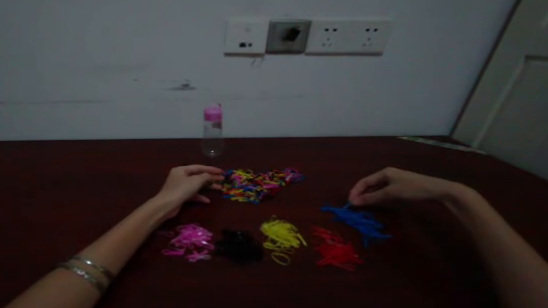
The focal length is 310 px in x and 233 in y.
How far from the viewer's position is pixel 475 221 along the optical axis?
15.52 inches

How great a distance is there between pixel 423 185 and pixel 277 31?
0.45m

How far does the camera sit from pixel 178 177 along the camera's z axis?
1.411 ft

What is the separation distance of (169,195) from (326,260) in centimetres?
21.2

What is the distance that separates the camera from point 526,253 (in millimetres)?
370

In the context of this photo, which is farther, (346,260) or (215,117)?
(215,117)

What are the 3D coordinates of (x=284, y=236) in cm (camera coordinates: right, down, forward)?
(0.9, 14.0, 42.6)

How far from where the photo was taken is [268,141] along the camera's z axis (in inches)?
31.08

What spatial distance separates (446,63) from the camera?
771 millimetres

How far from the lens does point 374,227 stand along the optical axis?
1.554ft

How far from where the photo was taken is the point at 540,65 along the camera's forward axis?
72.1cm

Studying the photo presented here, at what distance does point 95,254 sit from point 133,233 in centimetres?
4.9

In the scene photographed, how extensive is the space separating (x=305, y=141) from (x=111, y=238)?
581 mm

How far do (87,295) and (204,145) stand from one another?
16.69 inches

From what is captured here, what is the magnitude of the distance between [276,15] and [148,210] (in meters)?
0.54

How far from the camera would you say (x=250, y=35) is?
620 mm

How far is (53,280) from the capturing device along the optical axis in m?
0.25

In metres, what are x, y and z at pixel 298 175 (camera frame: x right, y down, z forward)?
(0.039, 0.050, 0.583)

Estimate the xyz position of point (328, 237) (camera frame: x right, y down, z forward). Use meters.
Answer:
(0.064, 0.141, 0.446)
